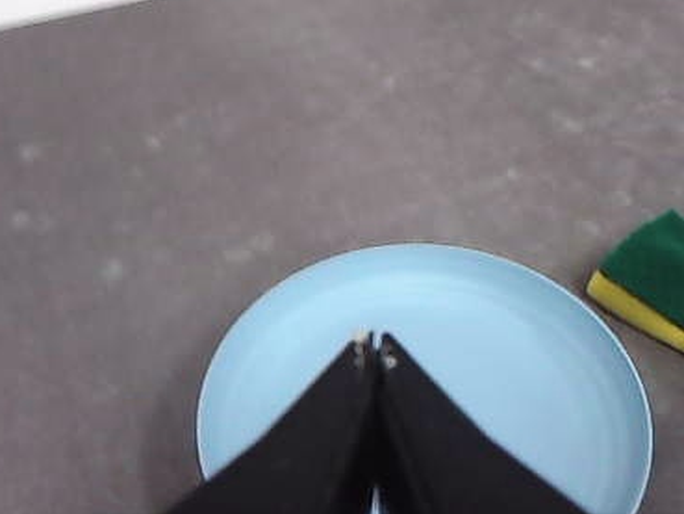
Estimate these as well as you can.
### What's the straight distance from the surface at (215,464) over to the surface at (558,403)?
162 mm.

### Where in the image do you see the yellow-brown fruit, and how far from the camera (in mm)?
Yellow-brown fruit not visible.

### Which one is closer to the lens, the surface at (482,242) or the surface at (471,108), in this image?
The surface at (482,242).

